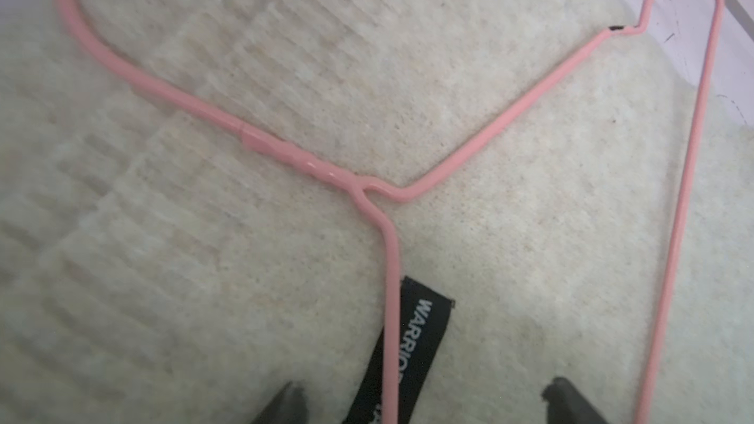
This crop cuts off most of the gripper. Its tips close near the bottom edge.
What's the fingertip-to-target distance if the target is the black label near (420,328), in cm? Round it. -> 2
